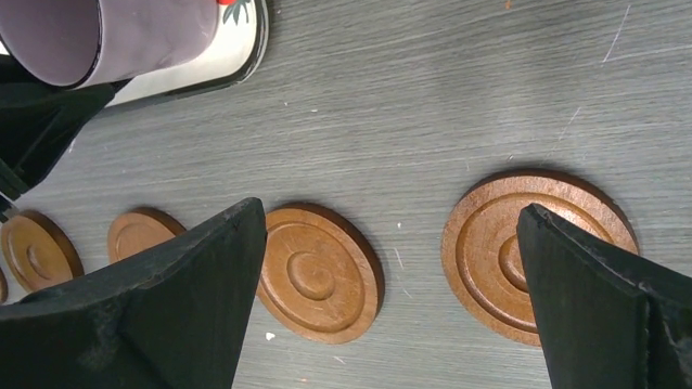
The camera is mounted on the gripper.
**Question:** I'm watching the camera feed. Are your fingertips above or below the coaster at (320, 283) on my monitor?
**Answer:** The fingertips appear above the coaster at (320, 283) in the picture.

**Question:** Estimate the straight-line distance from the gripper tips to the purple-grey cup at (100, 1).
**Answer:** About 20.0 cm.

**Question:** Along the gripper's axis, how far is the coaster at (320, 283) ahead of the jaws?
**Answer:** 6.4 cm from the fingertips.

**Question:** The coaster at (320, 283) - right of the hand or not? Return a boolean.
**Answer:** false

